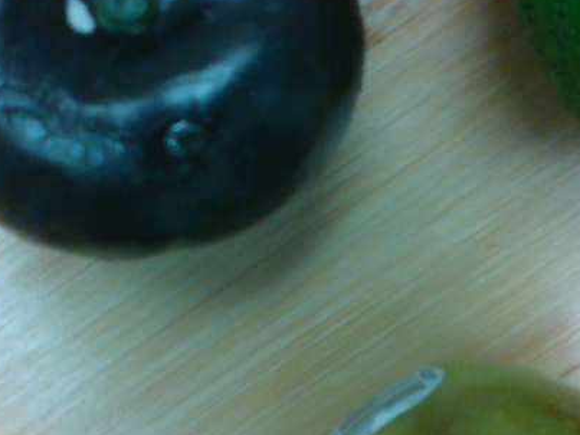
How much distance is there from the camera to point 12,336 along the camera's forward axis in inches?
5.48

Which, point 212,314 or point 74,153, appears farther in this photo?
point 212,314

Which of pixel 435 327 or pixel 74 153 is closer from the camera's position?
pixel 74 153

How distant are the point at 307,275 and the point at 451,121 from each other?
3.4 centimetres

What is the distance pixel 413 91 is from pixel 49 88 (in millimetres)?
64

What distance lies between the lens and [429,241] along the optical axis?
0.142 meters

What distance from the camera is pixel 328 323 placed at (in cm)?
14.4

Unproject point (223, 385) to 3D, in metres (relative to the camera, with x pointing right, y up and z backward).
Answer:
(-0.011, -0.028, -0.144)

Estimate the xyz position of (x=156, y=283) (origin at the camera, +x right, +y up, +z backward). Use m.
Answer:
(-0.022, -0.011, -0.140)

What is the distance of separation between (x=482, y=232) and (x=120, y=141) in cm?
7.2

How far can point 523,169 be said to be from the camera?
0.142 metres

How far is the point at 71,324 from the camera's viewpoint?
0.139 metres

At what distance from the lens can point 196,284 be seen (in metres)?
0.141

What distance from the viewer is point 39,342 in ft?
0.458

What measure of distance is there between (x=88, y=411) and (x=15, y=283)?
0.080 ft

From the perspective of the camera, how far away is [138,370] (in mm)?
142

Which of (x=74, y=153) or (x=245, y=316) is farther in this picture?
(x=245, y=316)

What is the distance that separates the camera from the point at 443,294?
146 mm

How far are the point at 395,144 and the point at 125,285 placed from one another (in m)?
0.048

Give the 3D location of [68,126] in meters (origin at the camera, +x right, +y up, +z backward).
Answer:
(-0.023, 0.010, -0.092)

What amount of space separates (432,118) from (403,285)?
2.8 centimetres
